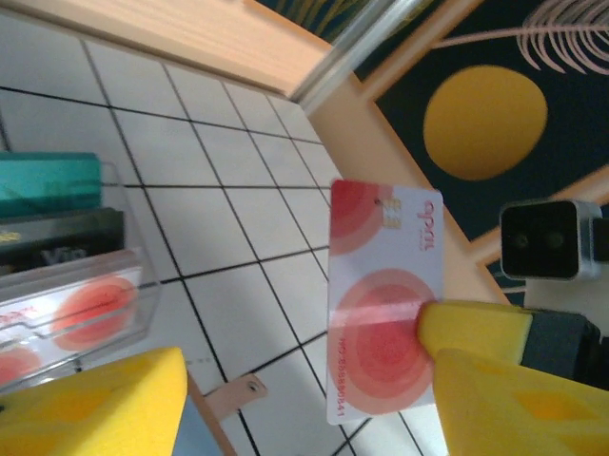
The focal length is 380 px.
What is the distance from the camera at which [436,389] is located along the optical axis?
9.3 centimetres

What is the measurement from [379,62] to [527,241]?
0.57 m

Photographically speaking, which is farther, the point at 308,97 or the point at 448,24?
the point at 308,97

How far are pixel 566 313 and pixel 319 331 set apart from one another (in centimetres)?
29.6

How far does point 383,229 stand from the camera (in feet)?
0.47

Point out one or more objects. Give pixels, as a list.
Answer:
- clear plastic stand [76,304]

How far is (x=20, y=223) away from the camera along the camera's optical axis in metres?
0.21

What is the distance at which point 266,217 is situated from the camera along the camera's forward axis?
18.38 inches

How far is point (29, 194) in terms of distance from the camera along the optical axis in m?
0.22

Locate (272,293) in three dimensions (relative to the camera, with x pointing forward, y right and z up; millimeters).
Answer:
(402, -32, -67)

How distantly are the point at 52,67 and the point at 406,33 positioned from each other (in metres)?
0.55

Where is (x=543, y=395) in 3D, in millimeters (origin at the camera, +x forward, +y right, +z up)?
(71, 46, -31)

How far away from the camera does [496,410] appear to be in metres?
0.07

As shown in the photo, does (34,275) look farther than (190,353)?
No

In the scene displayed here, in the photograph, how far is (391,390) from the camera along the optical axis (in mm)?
140

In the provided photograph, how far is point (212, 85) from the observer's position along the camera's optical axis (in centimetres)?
54.7

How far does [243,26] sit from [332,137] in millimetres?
272

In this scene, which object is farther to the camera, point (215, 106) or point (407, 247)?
point (215, 106)
